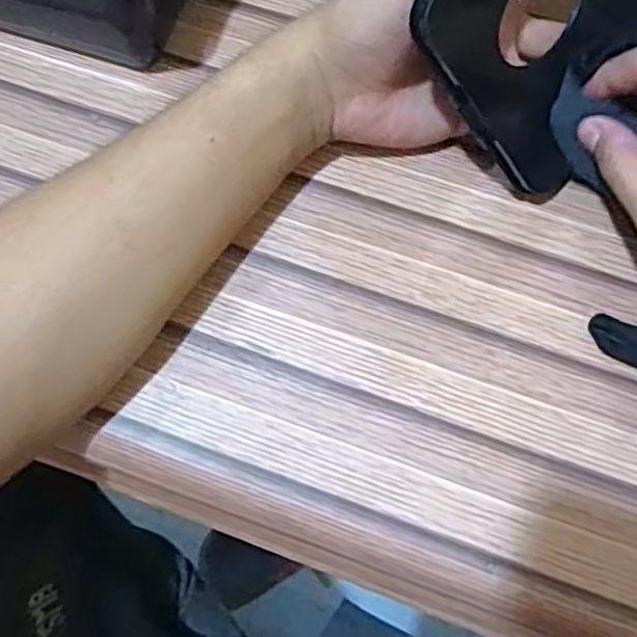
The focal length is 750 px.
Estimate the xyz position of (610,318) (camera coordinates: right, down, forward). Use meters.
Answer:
(0.126, -0.002, 0.333)

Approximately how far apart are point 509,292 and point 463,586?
11.9 cm

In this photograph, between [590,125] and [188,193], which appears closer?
[188,193]

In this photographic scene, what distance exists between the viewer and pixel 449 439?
0.322 m

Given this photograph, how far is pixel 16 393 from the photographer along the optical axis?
269mm

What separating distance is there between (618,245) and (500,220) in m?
0.054

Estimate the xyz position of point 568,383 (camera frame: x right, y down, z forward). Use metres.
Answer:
(0.106, 0.026, 0.330)

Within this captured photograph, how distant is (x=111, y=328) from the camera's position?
11.34 inches

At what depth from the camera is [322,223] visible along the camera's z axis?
1.116 ft

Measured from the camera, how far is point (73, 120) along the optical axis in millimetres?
350

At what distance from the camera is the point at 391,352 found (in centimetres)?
32.9

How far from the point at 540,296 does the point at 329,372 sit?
0.099 m

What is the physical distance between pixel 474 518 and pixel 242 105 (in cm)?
18.8

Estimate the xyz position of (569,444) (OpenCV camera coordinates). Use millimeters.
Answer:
(102, 49, 323)

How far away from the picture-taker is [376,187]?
13.58 inches

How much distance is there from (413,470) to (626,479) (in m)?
0.085

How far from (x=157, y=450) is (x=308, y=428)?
6.2 centimetres

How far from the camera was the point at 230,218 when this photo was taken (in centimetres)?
30.7

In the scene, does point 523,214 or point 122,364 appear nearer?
point 122,364

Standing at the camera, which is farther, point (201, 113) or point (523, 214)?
point (523, 214)

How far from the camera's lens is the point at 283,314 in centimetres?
33.1
